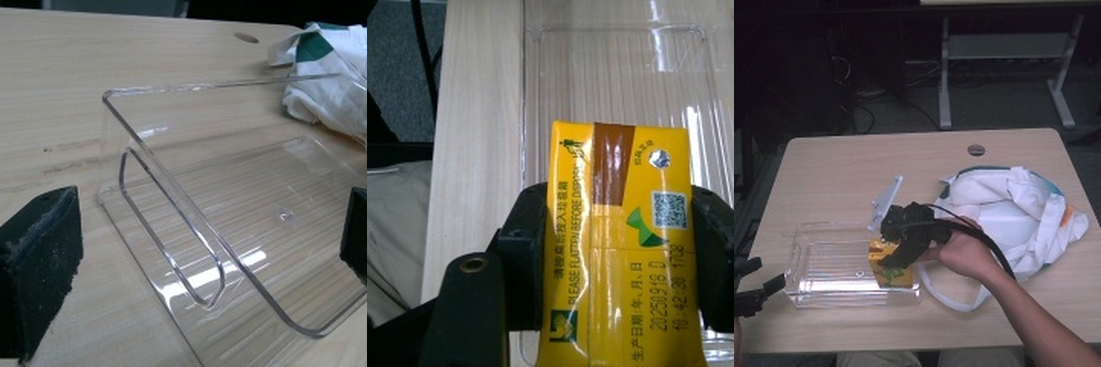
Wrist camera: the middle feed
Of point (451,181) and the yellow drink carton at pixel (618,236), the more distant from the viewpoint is point (451,181).
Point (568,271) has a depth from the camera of 7.4 centimeters.
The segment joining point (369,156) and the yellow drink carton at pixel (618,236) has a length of 47.8 centimeters.
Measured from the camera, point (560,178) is 7.9 centimeters away.
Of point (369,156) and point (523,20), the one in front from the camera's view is point (523,20).
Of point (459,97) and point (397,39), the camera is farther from point (397,39).
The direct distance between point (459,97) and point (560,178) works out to 22.5 centimeters.
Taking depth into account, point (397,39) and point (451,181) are 98.6 centimeters apart.
